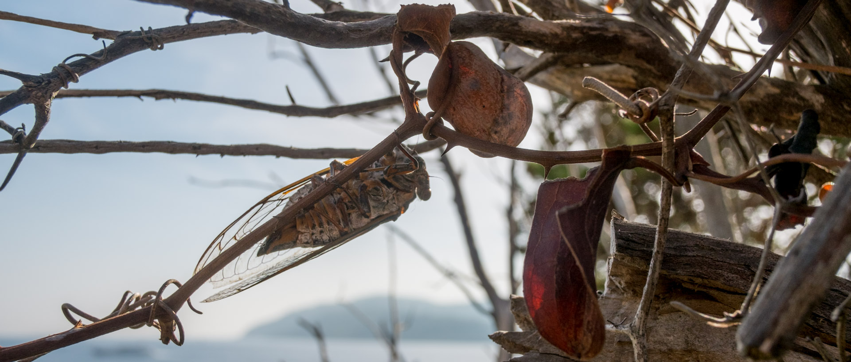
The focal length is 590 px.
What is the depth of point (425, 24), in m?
0.076
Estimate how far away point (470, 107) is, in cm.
7.7
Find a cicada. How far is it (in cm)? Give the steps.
Pixel: (318, 218)
Opposite edges: (197, 271), (425, 165)
Size in pixels = √((425 − 197)² + (271 − 165)²) = 251 px
True size ≈ 4.0 cm
Depth = focal length × true size / size in pixels = 590 × 4.0 / 251 = 9.4 cm
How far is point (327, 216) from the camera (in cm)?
9.0
